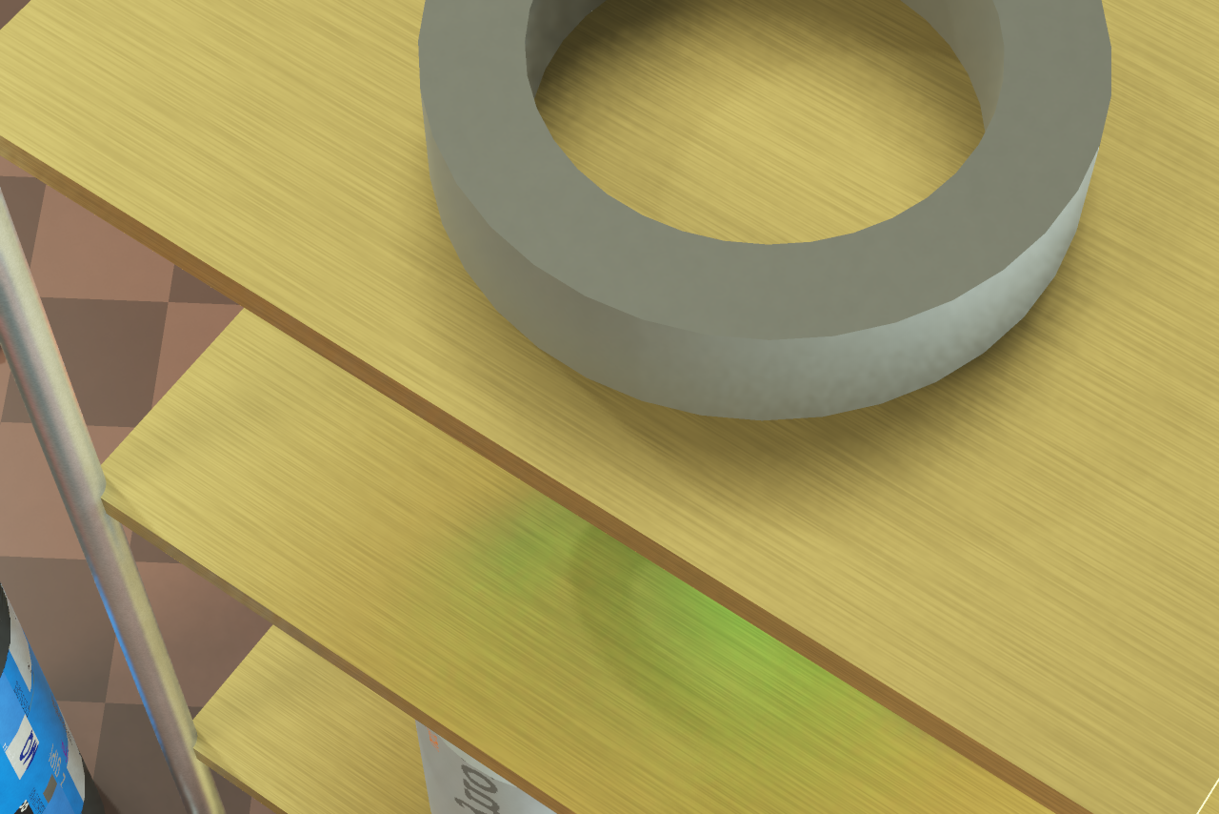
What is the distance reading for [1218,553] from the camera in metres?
0.39

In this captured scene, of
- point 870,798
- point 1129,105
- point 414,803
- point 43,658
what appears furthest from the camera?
point 43,658

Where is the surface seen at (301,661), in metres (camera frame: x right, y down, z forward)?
(-0.082, 0.068, 0.687)

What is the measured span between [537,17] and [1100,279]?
0.10 meters

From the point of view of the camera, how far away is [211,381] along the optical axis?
1.866 ft

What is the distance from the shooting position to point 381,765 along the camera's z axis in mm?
672

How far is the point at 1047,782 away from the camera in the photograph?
1.225 feet

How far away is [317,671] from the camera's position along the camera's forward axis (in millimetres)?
686

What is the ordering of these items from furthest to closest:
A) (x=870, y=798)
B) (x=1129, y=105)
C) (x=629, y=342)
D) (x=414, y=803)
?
(x=414, y=803) → (x=870, y=798) → (x=1129, y=105) → (x=629, y=342)

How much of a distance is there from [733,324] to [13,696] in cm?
36.9

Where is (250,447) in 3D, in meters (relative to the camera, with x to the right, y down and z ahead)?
(-0.078, 0.009, 0.561)

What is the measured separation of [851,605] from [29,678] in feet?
1.24

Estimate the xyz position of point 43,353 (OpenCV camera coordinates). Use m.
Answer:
(-0.110, -0.010, 0.502)

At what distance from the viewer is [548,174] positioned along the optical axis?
39.8 cm

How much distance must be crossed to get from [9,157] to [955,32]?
161 millimetres

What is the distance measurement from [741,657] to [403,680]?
70 millimetres

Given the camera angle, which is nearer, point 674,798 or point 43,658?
point 674,798

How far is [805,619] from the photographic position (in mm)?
387

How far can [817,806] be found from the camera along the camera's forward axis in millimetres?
519

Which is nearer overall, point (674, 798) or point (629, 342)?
point (629, 342)

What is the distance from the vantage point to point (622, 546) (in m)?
0.55

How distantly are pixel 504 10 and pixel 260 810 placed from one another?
0.46m

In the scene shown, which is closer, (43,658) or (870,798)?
(870,798)
